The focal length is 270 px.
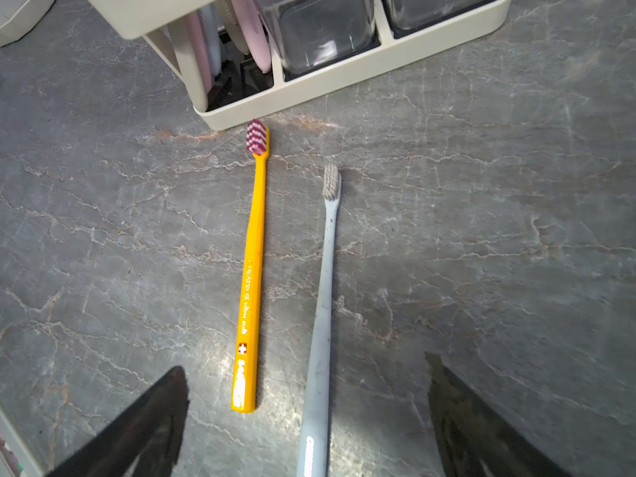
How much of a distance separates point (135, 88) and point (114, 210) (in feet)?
0.40

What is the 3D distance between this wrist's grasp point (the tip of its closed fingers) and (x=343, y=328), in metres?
0.07

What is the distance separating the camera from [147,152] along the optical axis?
0.766 feet

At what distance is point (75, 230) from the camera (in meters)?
0.23

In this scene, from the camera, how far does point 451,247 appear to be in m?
0.15

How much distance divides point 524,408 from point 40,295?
0.36m

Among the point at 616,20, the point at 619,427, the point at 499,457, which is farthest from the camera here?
the point at 616,20

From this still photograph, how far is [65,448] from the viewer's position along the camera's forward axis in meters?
0.19

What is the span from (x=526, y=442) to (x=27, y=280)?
360 millimetres

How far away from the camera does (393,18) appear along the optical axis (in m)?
0.17

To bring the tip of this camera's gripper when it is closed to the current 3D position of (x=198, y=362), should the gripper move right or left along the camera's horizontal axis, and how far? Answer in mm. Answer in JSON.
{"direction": "left", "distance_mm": 76}

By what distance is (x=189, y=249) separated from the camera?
0.20 metres

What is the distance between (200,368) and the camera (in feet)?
0.58

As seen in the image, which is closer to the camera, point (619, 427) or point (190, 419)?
point (619, 427)

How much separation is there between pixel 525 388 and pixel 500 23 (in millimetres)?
201

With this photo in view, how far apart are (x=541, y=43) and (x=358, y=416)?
0.770 feet

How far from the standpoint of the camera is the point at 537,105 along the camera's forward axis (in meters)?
0.16

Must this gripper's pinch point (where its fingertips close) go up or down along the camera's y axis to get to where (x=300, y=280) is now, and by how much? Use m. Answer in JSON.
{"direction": "up", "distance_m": 0.024}

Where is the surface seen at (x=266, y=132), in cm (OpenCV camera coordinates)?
(-3.8, -7.3, 19.5)

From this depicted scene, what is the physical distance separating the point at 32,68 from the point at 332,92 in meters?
0.41

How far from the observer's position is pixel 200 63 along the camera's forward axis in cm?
18.4

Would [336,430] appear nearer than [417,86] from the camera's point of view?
Yes

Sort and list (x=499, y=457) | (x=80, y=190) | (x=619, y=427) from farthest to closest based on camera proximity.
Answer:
(x=80, y=190), (x=619, y=427), (x=499, y=457)

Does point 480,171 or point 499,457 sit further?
point 480,171

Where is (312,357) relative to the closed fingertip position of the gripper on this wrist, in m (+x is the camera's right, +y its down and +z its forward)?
(0.000, 0.014, 0.057)

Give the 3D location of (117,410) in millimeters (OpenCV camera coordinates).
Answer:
(-140, 112, 183)

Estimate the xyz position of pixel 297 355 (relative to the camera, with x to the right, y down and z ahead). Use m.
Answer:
(-0.013, 0.066, 0.163)
